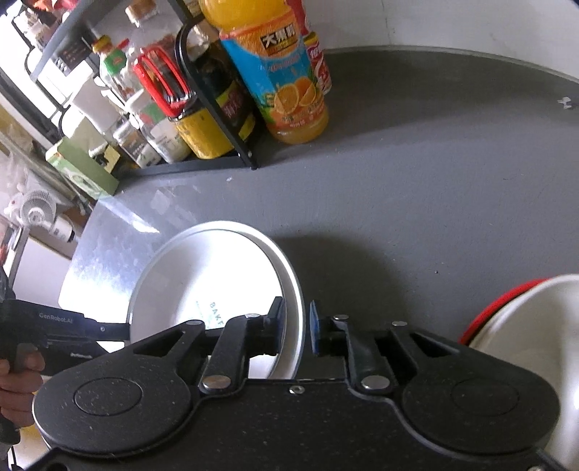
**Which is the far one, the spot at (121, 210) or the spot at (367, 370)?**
Farther: the spot at (121, 210)

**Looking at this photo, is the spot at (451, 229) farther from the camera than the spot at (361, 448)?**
yes

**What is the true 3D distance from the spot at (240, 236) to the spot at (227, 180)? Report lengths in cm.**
Estimated: 17.1 cm.

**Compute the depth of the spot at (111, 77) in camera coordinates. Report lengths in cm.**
28.5 cm.

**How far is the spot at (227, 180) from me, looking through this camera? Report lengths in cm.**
About 34.9 cm from the camera.

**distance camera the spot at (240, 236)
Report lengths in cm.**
Estimated at 20.6 cm.

